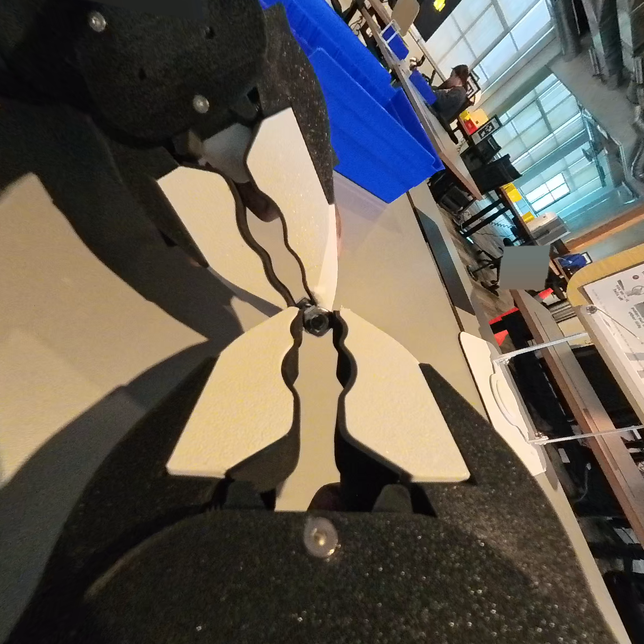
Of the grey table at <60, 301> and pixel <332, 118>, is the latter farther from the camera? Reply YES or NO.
YES.

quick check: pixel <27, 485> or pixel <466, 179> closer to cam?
Pixel <27, 485>.

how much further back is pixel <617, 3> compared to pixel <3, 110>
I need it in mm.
4041 millimeters.

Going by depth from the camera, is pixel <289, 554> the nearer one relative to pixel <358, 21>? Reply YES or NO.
YES.

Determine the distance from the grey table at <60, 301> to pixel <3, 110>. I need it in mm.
127 millimeters.

